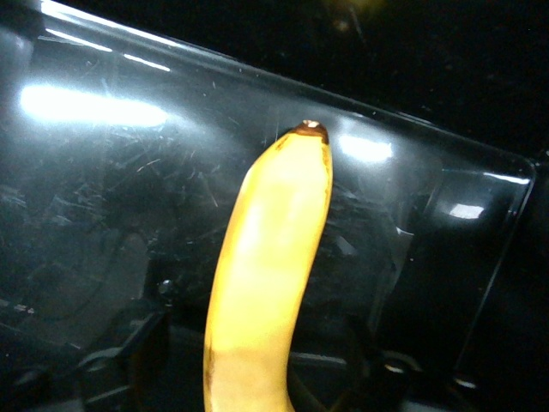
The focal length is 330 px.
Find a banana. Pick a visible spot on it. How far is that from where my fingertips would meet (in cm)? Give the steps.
Where the fingertips would meet: at (256, 335), depth ≈ 16.4 cm
Banana: at (268, 257), depth ≈ 11.7 cm
Forward = object depth - fingertip depth = 11.7 - 16.4 = -4.7 cm
Right of the fingertips ≈ 0.7 cm
Down from the fingertips ≈ -4.5 cm
Total distance = sqrt(forward^2 + right^2 + down^2) = sqrt((-4.7)^2 + 0.7^2 + (-4.5)^2) = 6.5 cm
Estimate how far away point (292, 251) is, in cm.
11.8
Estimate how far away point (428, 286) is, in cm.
16.0
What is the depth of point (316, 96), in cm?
14.7
